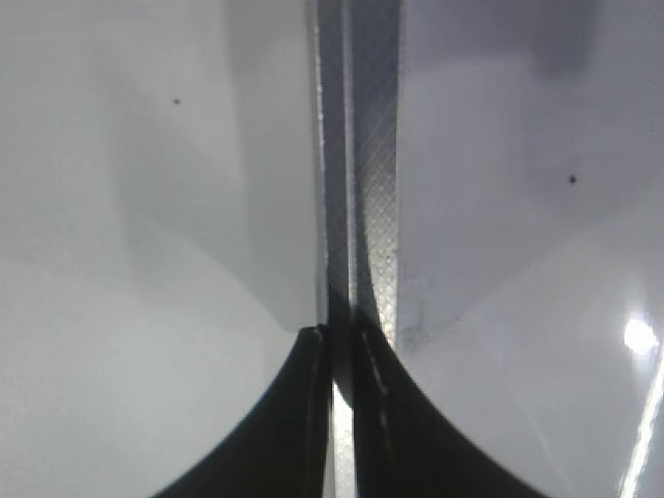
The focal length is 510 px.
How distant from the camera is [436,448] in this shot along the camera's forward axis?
0.072 metres

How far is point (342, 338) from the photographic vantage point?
114 mm

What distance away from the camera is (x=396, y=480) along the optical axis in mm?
65

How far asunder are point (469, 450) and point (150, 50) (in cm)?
10.7

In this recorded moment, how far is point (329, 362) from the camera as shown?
9.8 cm

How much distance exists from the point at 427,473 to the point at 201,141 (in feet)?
0.309

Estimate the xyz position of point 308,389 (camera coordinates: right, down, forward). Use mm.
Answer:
(-5, 27, 89)

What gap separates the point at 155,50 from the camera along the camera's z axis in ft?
0.393

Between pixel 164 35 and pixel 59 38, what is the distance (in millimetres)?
24

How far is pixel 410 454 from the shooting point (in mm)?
71

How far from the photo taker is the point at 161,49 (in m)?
0.120

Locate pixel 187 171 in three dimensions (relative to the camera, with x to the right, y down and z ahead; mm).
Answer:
(-38, -16, 131)

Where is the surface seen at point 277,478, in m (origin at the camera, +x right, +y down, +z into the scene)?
(-0.007, 0.031, 0.065)

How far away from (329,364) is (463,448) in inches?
1.25

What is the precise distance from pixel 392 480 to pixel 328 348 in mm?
44

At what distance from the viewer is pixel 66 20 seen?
0.384 ft

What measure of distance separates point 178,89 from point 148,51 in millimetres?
10

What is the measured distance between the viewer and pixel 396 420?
0.080 meters
